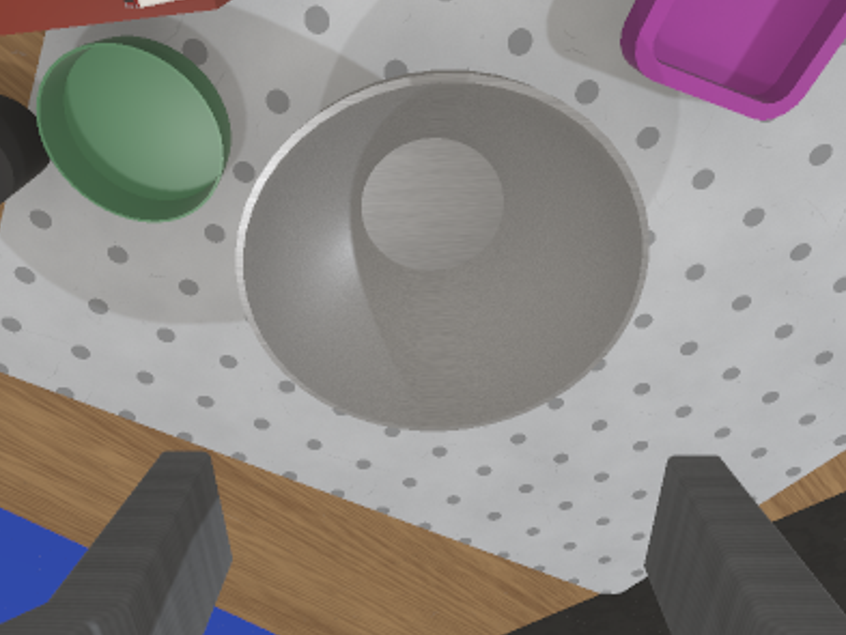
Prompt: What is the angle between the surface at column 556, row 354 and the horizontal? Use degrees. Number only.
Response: 72

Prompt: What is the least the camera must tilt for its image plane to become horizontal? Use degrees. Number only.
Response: 35

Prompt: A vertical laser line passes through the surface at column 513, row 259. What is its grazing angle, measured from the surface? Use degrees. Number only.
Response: 41

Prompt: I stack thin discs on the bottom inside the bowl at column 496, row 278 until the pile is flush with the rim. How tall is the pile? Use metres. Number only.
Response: 0.063

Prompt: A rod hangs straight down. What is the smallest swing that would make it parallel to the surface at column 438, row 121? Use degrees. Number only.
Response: 41

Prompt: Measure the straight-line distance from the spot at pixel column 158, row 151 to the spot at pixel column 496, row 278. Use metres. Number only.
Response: 0.148

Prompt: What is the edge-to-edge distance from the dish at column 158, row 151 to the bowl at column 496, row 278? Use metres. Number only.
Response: 0.032

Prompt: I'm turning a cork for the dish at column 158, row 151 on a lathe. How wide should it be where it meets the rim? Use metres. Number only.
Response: 0.063

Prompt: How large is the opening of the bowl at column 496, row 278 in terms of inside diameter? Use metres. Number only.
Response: 0.132

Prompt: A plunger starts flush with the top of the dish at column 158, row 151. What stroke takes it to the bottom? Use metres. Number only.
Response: 0.017

